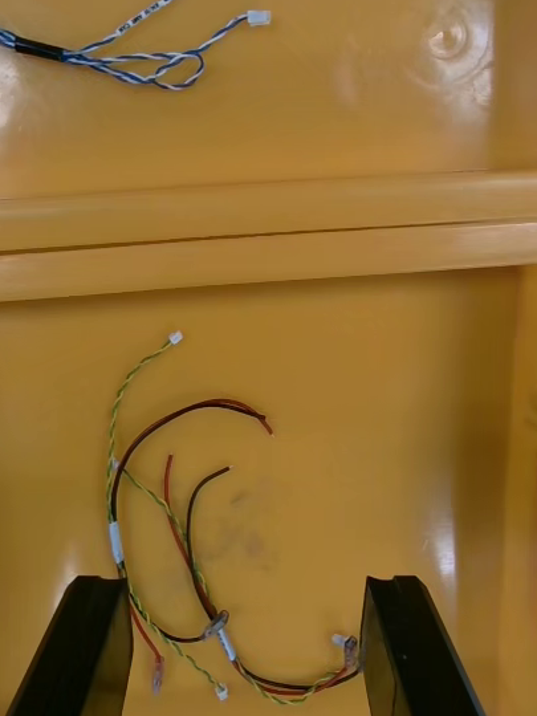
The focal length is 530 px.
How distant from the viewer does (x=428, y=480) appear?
26.9cm

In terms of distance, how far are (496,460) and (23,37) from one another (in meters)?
0.29

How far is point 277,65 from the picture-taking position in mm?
213

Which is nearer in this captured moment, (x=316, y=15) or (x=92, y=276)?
(x=92, y=276)

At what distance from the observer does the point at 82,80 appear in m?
0.21

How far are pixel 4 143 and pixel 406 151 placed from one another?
0.17 metres

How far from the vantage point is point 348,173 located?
0.744 ft

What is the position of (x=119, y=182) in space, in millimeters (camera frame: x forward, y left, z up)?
(220, 64, 76)

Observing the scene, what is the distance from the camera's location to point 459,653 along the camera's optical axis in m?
0.30

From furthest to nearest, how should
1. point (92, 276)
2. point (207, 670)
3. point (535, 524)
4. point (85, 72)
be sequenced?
point (207, 670) → point (535, 524) → point (85, 72) → point (92, 276)

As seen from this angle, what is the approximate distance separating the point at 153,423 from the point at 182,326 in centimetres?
4.9

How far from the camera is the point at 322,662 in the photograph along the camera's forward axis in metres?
0.29

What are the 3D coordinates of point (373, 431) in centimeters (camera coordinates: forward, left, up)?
(26.0, -5.1, -3.6)

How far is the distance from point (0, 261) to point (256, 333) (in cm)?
11.4

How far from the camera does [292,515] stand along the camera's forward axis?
26.8 cm

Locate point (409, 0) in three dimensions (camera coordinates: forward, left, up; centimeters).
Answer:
(21.0, -5.8, 14.8)

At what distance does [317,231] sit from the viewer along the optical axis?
0.17 metres

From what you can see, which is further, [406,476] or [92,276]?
[406,476]

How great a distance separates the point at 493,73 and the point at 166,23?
140mm

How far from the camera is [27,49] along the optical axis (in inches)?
7.83

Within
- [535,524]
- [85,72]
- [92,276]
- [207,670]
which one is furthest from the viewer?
[207,670]

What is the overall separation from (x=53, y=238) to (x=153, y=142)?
77 mm

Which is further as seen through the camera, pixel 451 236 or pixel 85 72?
pixel 85 72
